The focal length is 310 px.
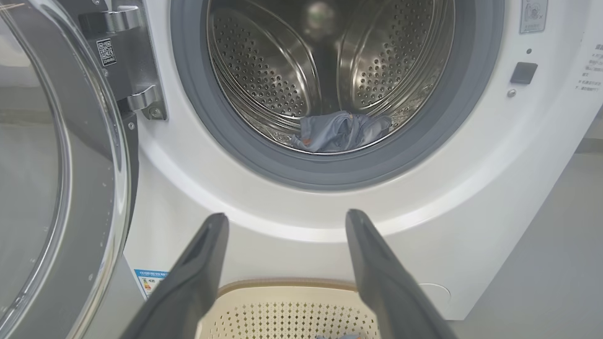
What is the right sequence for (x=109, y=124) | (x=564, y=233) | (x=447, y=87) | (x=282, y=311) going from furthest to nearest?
(x=564, y=233)
(x=282, y=311)
(x=447, y=87)
(x=109, y=124)

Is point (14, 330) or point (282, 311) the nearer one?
point (14, 330)

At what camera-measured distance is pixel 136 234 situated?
41.6 centimetres

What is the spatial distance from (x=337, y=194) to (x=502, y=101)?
8.53 inches

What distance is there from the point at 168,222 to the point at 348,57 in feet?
1.497

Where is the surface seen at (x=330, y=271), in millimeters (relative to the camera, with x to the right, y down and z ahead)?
(43, 154, 461)

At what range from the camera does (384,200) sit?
40.7 centimetres

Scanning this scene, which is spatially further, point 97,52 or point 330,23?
point 330,23

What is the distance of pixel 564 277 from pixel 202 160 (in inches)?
31.57

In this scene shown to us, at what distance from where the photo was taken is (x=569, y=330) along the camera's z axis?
21.95 inches

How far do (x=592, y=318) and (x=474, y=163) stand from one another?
516 millimetres

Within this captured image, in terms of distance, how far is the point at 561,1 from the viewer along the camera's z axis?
0.886 ft

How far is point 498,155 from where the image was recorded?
35.8 centimetres

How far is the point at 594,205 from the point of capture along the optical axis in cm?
87.6

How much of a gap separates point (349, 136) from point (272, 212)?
0.163 meters

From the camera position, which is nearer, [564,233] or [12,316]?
[12,316]

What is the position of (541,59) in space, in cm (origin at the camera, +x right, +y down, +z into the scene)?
(24.5, -11.2, 30.2)

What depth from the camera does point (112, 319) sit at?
52.5 centimetres

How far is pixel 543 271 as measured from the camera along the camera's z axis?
0.673m

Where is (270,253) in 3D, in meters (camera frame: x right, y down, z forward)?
(-0.045, 0.121, 0.439)

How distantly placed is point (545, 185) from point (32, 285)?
0.527 meters

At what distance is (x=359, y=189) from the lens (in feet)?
1.312

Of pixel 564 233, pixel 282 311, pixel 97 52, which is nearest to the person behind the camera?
pixel 97 52
